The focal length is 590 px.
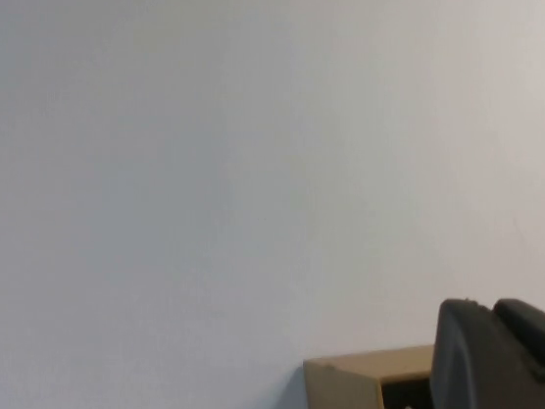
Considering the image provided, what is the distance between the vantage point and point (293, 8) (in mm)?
463

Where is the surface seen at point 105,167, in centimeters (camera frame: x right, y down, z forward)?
(-11.1, -2.5, 39.7)

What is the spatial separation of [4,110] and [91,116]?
0.055 m

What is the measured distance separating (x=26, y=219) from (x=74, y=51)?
4.82 inches

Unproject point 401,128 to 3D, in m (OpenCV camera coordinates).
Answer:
(0.097, -0.057, 0.455)

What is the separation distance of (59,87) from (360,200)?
223 mm

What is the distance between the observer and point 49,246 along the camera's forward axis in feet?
1.230

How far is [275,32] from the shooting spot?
0.454 m

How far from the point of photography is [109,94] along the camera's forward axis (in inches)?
16.20

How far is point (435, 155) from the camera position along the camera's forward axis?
1.494ft

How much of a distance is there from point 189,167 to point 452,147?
0.201 metres

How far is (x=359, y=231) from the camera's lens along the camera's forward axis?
42.5cm

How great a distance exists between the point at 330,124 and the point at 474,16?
0.540ft

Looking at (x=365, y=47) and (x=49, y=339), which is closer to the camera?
(x=49, y=339)

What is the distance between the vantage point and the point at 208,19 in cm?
44.4

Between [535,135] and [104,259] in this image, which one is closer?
[104,259]

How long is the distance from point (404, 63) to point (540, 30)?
13.2 cm

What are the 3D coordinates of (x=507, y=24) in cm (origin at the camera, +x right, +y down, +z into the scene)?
(19.4, -14.9, 50.4)

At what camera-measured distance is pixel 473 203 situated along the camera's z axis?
452 mm

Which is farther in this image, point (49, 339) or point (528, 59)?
point (528, 59)

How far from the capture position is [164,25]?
0.435m
